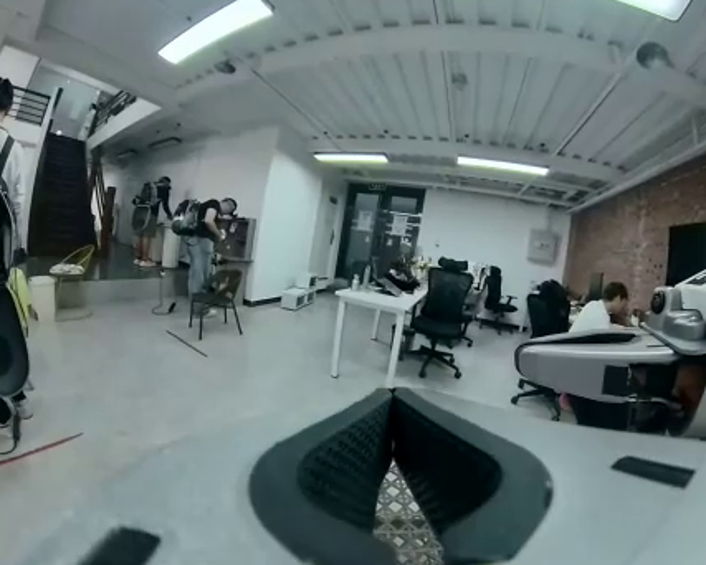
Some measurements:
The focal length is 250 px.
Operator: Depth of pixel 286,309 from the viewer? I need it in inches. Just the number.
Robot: 149.9
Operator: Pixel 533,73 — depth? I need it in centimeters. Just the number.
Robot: 135.5
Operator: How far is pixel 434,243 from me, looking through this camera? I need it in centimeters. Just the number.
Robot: 462.8
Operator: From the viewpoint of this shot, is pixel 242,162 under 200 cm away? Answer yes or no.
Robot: no
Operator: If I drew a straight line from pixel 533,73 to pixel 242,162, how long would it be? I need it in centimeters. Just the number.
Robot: 398.9
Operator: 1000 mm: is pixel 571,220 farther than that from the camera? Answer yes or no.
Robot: yes
